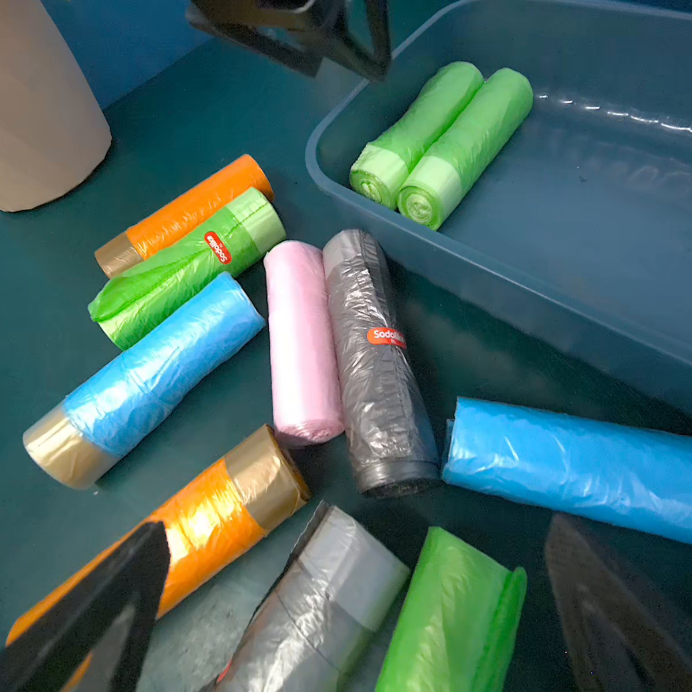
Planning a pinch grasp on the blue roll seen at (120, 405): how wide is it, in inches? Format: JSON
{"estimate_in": 1.8}
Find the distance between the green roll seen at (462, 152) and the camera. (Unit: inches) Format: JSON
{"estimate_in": 11.3}
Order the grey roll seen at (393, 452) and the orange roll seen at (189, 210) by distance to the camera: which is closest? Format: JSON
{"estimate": "grey roll"}
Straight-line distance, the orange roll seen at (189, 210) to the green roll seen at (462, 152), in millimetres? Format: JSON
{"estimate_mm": 221}
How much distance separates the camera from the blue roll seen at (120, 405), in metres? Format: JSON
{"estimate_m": 0.241}
